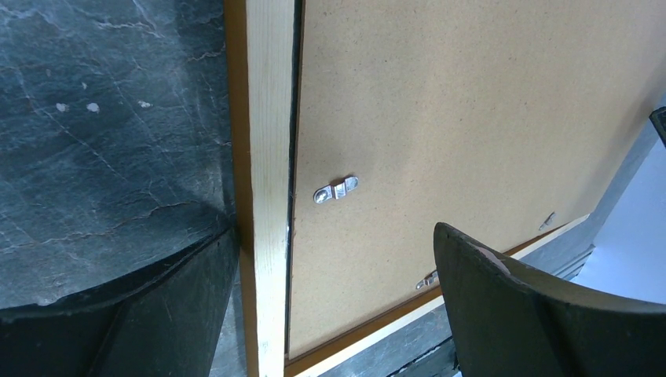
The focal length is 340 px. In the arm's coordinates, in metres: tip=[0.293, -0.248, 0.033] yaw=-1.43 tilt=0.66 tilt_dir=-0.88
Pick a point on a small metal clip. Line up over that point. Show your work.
Small metal clip: pixel (336, 192)
Where the gripper would land: (310, 209)
Gap right in the picture ≈ 0.015 m
Gap up in the picture ≈ 0.004 m
Picture right, in the arm's axes = (cos(yaw), sin(yaw)) = (cos(-1.43), sin(-1.43)) = (0.140, -0.990)
Picture up, in the arm's axes = (-sin(yaw), cos(yaw)) = (0.990, 0.140)
Move = gap right × picture right + gap up × picture up = 0.015 × (0.140, -0.990) + 0.004 × (0.990, 0.140) = (0.006, -0.014) m
Goal = tip + move = (0.293, -0.248) + (0.006, -0.014) = (0.299, -0.262) m
Distance to move = √(0.006² + (-0.014)²) = 0.015 m
Lined up already (within 0.02 m)? 0.015 < 0.02, so yes
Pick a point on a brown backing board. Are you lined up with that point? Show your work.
Brown backing board: pixel (477, 101)
Where the gripper would land: (310, 209)
Gap right in the picture ≈ 0.116 m
Gap up in the picture ≈ 0.032 m
Picture right, in the arm's axes = (cos(yaw), sin(yaw)) = (cos(-1.43), sin(-1.43)) = (0.140, -0.990)
Picture up, in the arm's axes = (-sin(yaw), cos(yaw)) = (0.990, 0.140)
Move = gap right × picture right + gap up × picture up = 0.116 × (0.140, -0.990) + 0.032 × (0.990, 0.140) = (0.048, -0.110) m
Goal = tip + move = (0.293, -0.248) + (0.048, -0.110) = (0.341, -0.358) m
Distance to move = √(0.048² + (-0.110)²) = 0.120 m
Lined up (within 0.02 m)? 0.120 ≥ 0.02, so no
